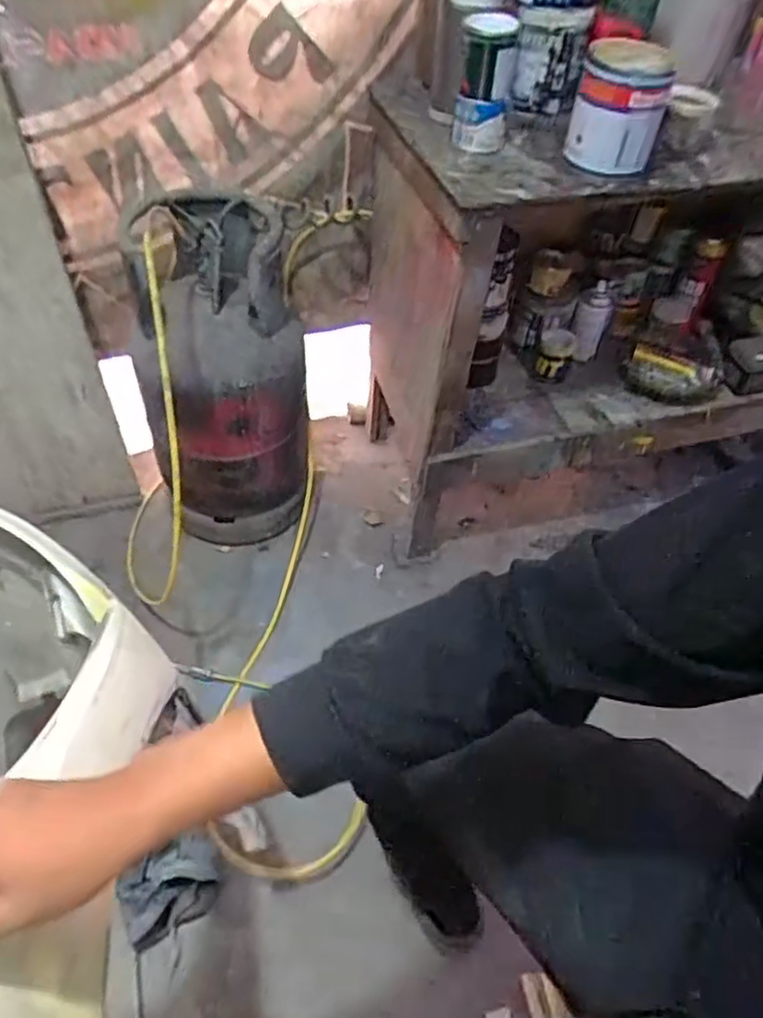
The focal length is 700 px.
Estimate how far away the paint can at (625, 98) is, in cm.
90.3
